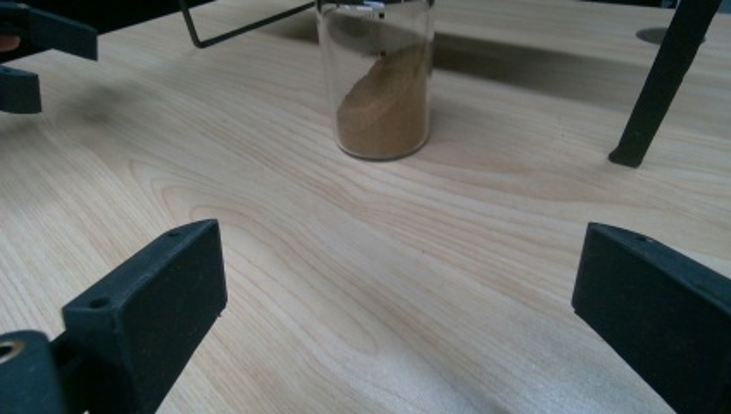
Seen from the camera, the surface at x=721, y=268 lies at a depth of 0.125 metres.
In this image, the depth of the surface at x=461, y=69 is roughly 0.255 metres.
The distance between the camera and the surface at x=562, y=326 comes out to 0.115 metres.
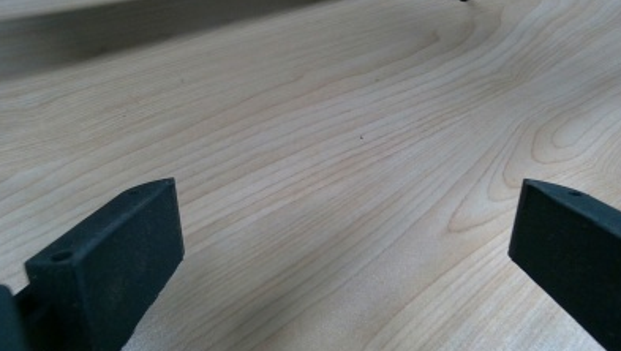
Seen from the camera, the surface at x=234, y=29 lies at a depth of 0.241 metres.
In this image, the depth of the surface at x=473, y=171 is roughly 0.168 metres.
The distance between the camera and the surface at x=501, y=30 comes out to 0.275 metres.
